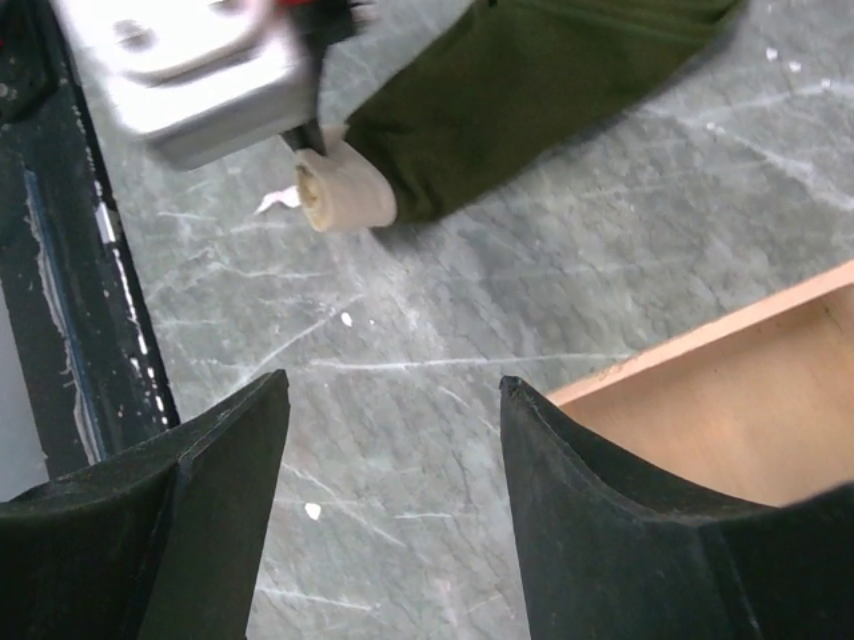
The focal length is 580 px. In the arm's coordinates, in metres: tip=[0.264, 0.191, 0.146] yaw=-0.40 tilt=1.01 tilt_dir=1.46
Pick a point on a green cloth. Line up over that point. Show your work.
Green cloth: pixel (541, 66)
Going straight down, the gripper lands at: (520, 377)
Error right in the image ≈ 0.017 m
Error up in the image ≈ 0.139 m
Image right, in the arm's axes = (cos(yaw), sin(yaw)) = (cos(-0.40), sin(-0.40)) = (0.921, -0.389)
Image up, in the arm's axes = (-sin(yaw), cos(yaw)) = (0.389, 0.921)
Move = error right * image right + error up * image up = 0.017 * (0.921, -0.389) + 0.139 * (0.389, 0.921) = (0.070, 0.121) m
Goal = tip + move = (0.264, 0.191) + (0.070, 0.121) = (0.334, 0.312) m
Length of the move = sqrt(0.070^2 + 0.121^2) = 0.140 m
Lined up already (within 0.02 m)? 0.140 >= 0.02, so no
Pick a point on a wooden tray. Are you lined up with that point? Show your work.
Wooden tray: pixel (799, 399)
Going straight down, the gripper lands at: (520, 377)
Error right in the image ≈ 0.112 m
Error up in the image ≈ -0.007 m
Image right, in the arm's axes = (cos(yaw), sin(yaw)) = (cos(-0.40), sin(-0.40)) = (0.921, -0.389)
Image up, in the arm's axes = (-sin(yaw), cos(yaw)) = (0.389, 0.921)
Move = error right * image right + error up * image up = 0.112 * (0.921, -0.389) + (-0.007) * (0.389, 0.921) = (0.100, -0.050) m
Goal = tip + move = (0.264, 0.191) + (0.100, -0.050) = (0.364, 0.141) m
Length of the move = sqrt(0.100^2 + (-0.050)^2) = 0.112 m
Lined up (within 0.02 m)? 0.112 >= 0.02, so no
